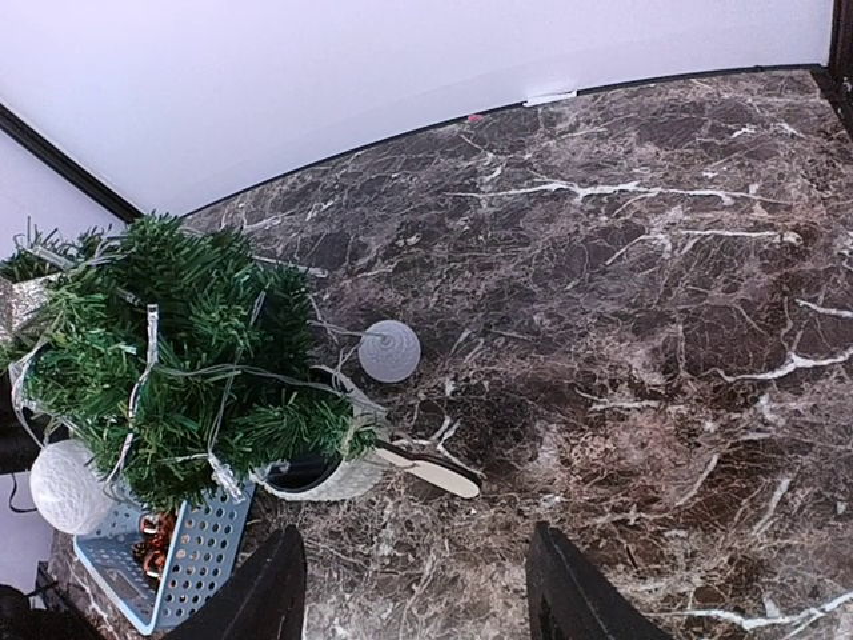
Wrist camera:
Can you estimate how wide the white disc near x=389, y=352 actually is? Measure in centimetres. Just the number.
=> 4.9
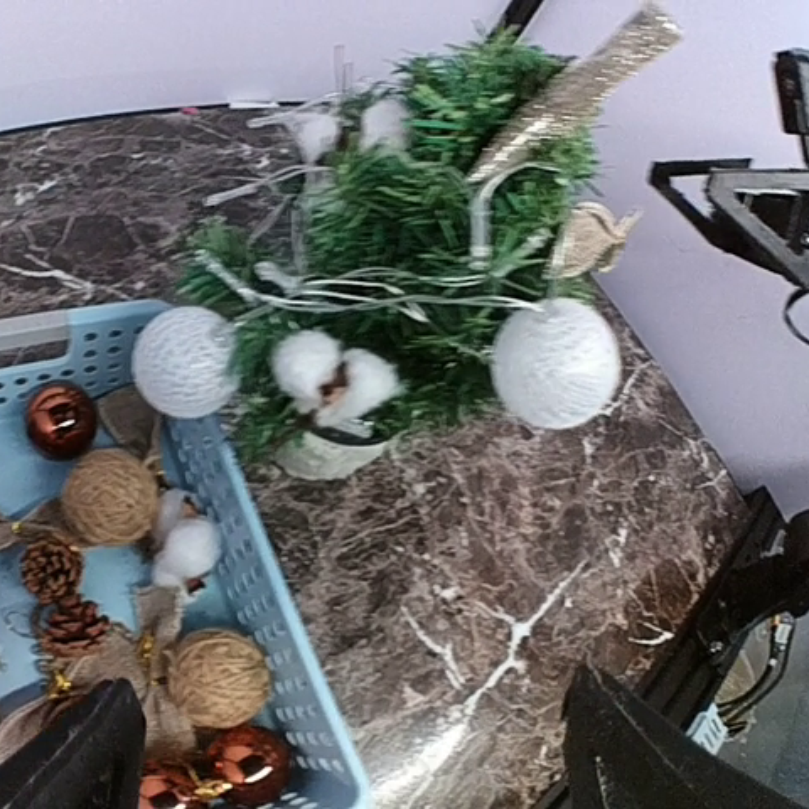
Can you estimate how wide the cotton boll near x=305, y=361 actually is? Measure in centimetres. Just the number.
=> 2.5
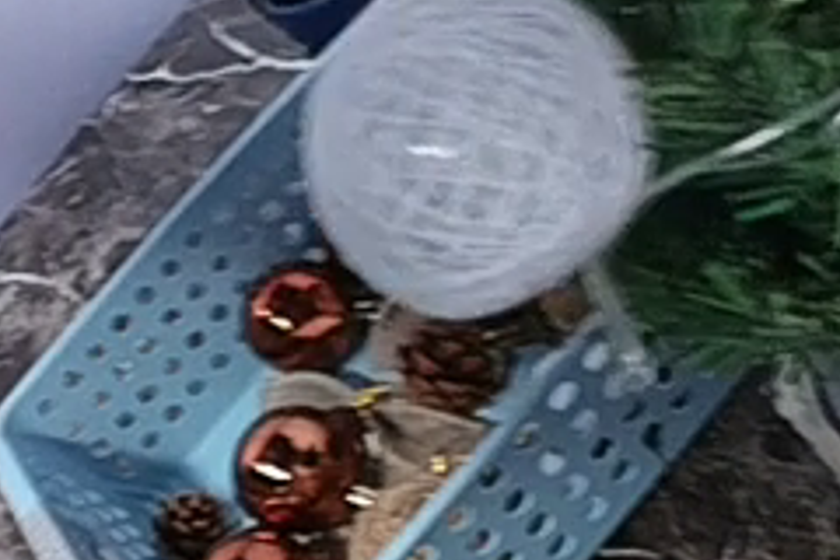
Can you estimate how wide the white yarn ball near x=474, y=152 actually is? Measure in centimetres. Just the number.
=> 4.8
